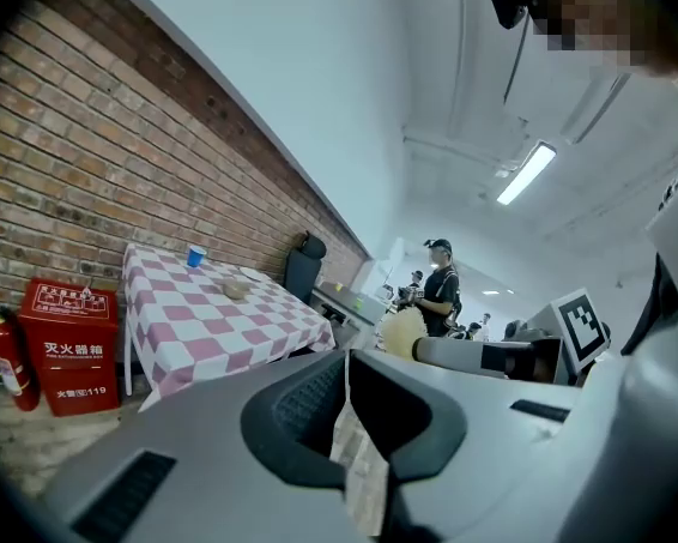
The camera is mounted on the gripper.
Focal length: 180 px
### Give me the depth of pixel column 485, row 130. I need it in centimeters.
Approx. 138.9 centimetres.

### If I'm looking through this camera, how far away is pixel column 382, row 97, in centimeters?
Approx. 111.8 centimetres.

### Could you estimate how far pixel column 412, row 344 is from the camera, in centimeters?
Approx. 15.2 centimetres.

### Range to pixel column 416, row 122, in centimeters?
Approx. 185.5 centimetres.

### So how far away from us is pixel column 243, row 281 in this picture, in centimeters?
Approx. 90.1 centimetres.

